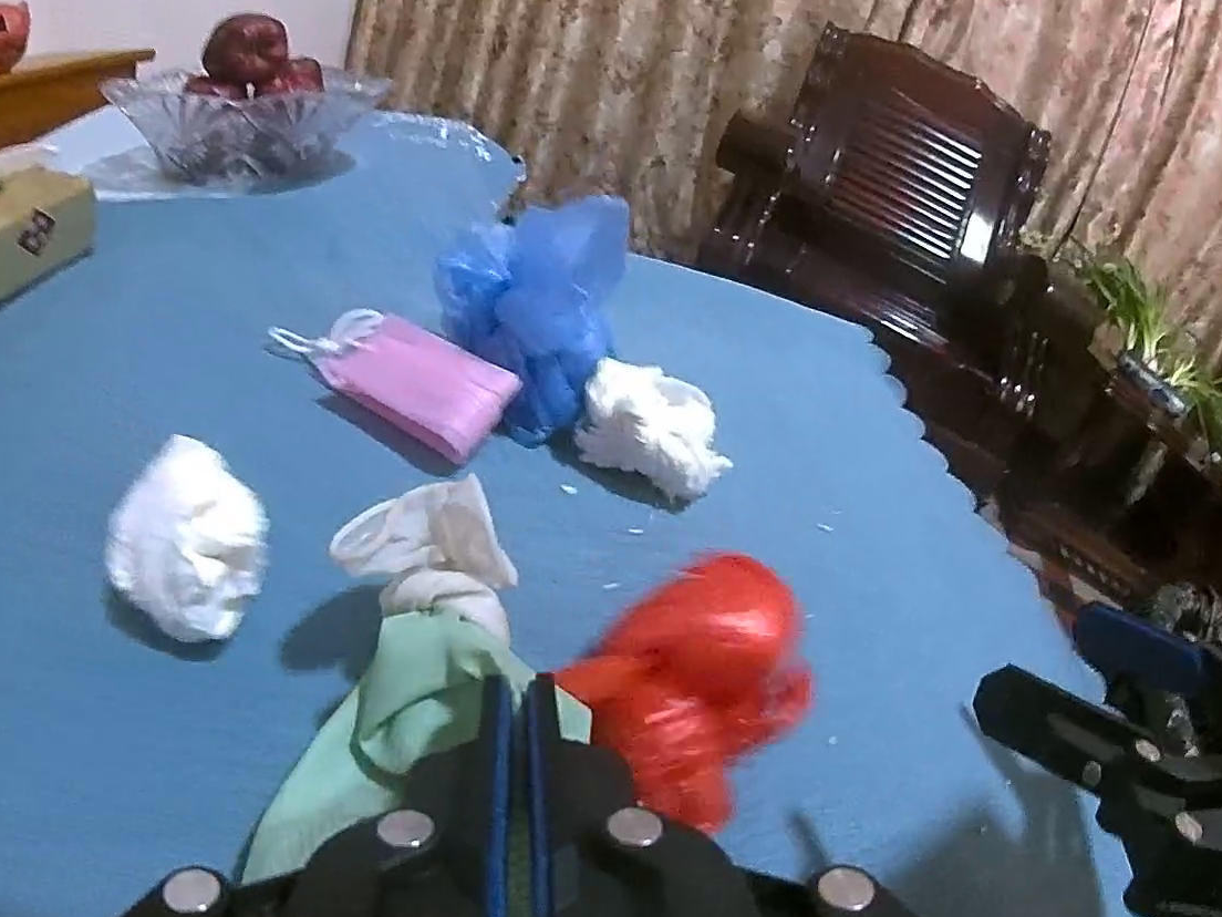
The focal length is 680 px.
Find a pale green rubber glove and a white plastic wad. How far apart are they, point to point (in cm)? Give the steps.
Pale green rubber glove: at (401, 692), depth ≈ 13.9 cm
White plastic wad: at (650, 426), depth ≈ 25.4 cm
Difference across the image ≈ 10.5 cm
Depth difference = 25.4 - 13.9 = 11.5 cm
Distance = √(difference across the image² + depth difference²) = √(10.5² + 11.5²) = 15.6 cm
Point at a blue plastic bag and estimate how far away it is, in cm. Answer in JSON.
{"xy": [539, 305], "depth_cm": 26.2}
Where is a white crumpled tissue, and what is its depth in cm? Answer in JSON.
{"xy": [185, 554], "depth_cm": 15.8}
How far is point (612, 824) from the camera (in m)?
0.077
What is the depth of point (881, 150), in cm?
140.0
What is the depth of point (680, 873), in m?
0.068
